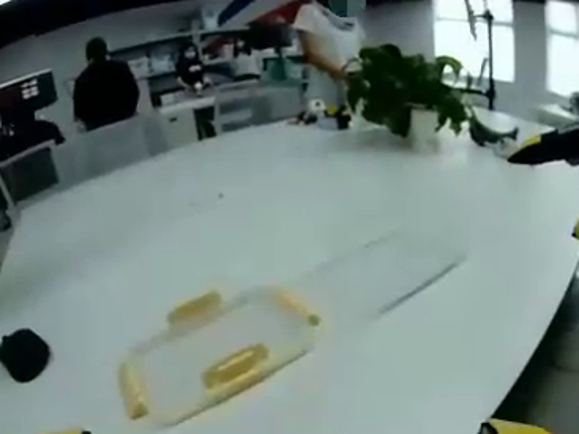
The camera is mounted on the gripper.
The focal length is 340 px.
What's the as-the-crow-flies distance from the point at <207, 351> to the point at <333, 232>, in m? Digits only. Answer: 0.262
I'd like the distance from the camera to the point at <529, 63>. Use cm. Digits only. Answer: 349.0
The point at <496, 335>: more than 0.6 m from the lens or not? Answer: No
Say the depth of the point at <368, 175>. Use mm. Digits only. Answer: 701
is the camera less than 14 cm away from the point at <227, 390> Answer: No
